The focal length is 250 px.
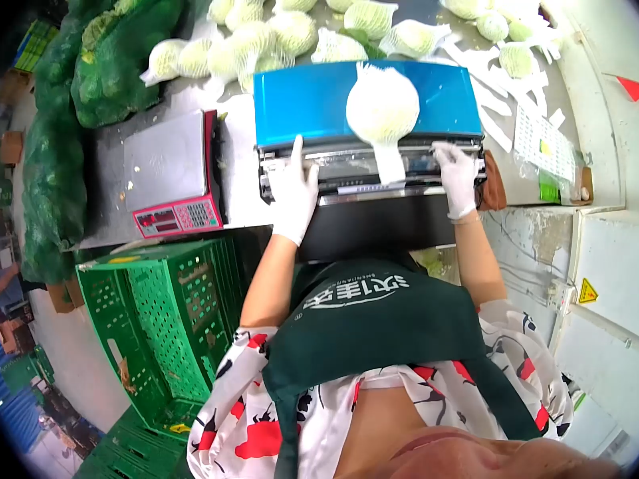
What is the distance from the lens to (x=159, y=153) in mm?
502

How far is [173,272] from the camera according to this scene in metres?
0.397

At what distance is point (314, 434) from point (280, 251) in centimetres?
28.5

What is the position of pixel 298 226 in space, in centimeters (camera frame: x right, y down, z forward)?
(-3.4, -2.2, 40.1)

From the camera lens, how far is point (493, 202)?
568 millimetres

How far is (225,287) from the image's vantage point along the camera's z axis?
24.26 inches

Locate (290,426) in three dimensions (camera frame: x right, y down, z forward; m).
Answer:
(-0.028, 0.167, 0.173)

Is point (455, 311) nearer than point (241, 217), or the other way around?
point (455, 311)

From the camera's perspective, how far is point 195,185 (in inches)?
20.26

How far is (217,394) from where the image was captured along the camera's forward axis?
0.691 ft

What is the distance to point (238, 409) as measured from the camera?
0.644 ft

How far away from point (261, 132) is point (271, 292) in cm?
30.3

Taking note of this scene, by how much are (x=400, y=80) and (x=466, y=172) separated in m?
0.192

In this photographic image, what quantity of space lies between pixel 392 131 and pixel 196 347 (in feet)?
1.828

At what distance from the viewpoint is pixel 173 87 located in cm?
56.9

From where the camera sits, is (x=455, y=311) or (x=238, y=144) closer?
(x=455, y=311)

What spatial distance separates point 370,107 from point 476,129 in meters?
0.276

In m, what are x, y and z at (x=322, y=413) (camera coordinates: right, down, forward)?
(0.000, 0.153, 0.177)

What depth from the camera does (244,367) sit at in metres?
0.255

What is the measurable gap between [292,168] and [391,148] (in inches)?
6.91
